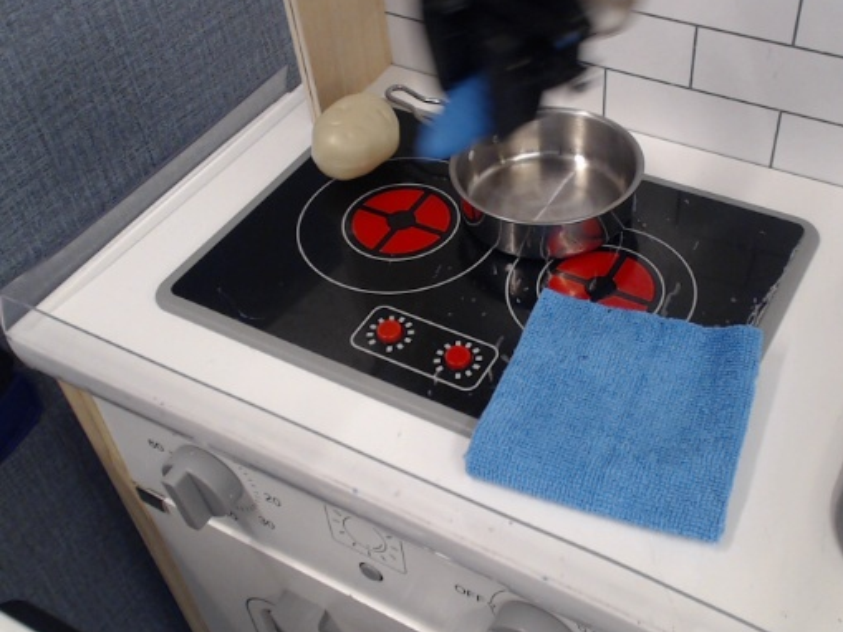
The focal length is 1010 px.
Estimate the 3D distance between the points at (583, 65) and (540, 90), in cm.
4.5
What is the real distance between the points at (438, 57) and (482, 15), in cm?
3.1
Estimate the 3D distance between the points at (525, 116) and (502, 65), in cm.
4.2
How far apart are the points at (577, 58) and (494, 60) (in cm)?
3.2
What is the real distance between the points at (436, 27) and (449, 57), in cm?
1.8
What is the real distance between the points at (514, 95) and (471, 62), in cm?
4.8
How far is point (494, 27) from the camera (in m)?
0.365
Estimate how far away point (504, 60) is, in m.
0.354
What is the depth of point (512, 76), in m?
0.360
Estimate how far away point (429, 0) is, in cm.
37.2
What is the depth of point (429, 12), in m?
0.373
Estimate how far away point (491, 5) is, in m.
0.370
